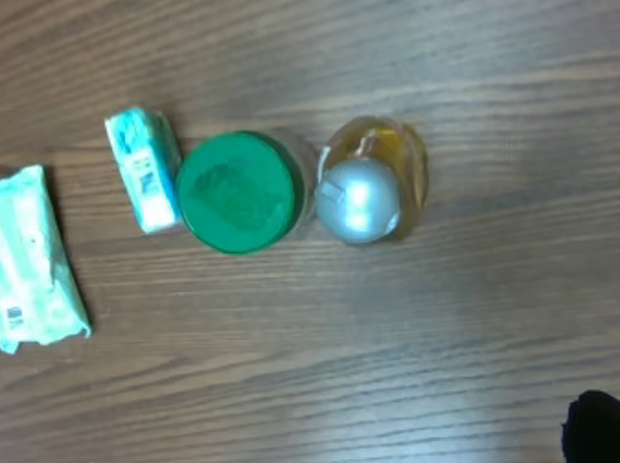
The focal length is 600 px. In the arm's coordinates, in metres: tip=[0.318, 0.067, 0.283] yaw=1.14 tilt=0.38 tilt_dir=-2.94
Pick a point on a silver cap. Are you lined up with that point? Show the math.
Silver cap: pixel (357, 193)
Where the gripper would land: (365, 249)
Offset right in the picture ≈ -0.002 m
Offset up in the picture ≈ 0.022 m
Picture right, in the arm's axes = (cos(yaw), sin(yaw)) = (cos(1.14), sin(1.14)) = (0.418, 0.909)
Picture up, in the arm's axes = (-sin(yaw), cos(yaw)) = (-0.909, 0.418)
Move = offset right × picture right + offset up × picture up = -0.002 × (0.418, 0.909) + 0.022 × (-0.909, 0.418) = (-0.021, 0.007) m
Goal = tip + move = (0.318, 0.067) + (-0.021, 0.007) = (0.297, 0.074) m
Distance to move = √((-0.021)² + 0.007²) = 0.022 m
Lined up (within 0.02 m)? 0.022 ≥ 0.02, so no
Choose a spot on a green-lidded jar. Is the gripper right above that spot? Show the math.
Green-lidded jar: pixel (247, 173)
Where the gripper would land: (365, 249)
Offset right in the picture ≈ -0.070 m
Offset up in the picture ≈ 0.021 m
Picture right, in the arm's axes = (cos(yaw), sin(yaw)) = (cos(1.14), sin(1.14)) = (0.418, 0.909)
Picture up, in the arm's axes = (-sin(yaw), cos(yaw)) = (-0.909, 0.418)
Move = offset right × picture right + offset up × picture up = -0.070 × (0.418, 0.909) + 0.021 × (-0.909, 0.418) = (-0.048, -0.055) m
Goal = tip + move = (0.318, 0.067) + (-0.048, -0.055) = (0.270, 0.012) m
Distance to move = √((-0.048)² + (-0.055)²) = 0.073 m
Lined up (within 0.02 m)? 0.073 ≥ 0.02, so no
